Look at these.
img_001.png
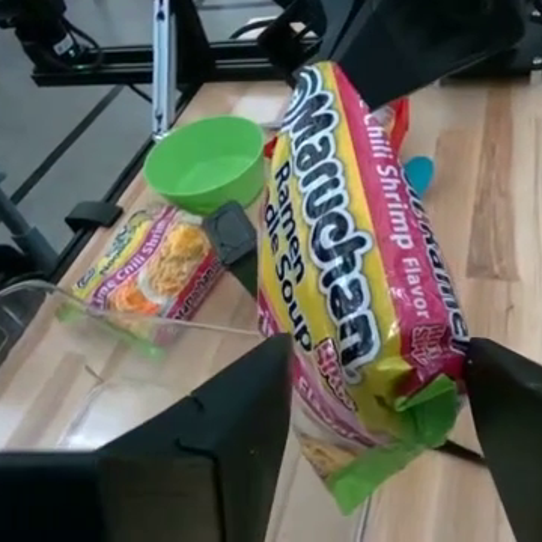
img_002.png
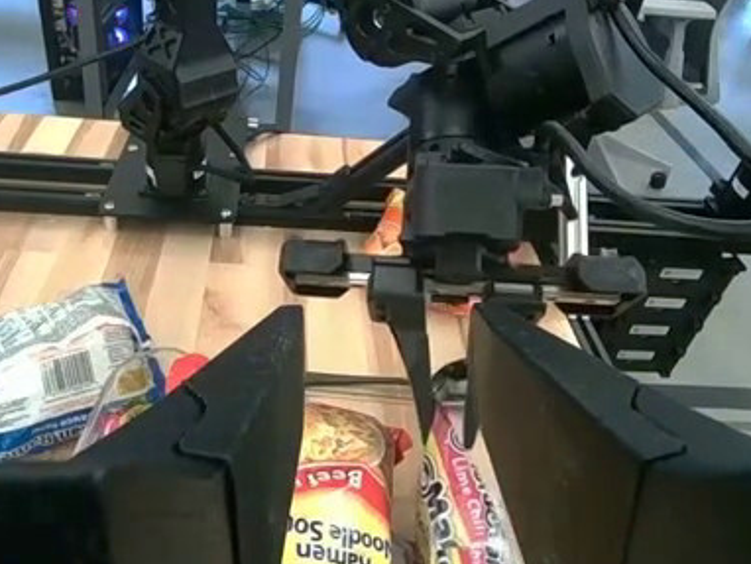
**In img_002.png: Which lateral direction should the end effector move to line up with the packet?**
Left.

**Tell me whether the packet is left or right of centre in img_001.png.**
Right.

